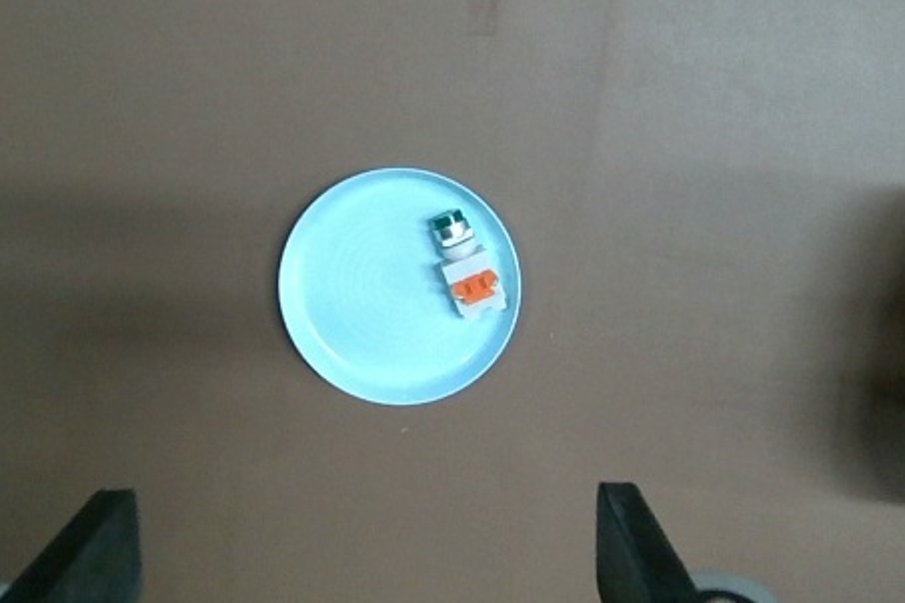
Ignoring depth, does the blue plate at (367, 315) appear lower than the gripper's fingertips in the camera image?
No.
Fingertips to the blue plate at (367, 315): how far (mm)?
442 mm.
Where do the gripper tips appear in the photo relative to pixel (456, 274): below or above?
Below.
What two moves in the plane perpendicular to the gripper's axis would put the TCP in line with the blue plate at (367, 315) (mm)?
32 mm to the left and 57 mm down.
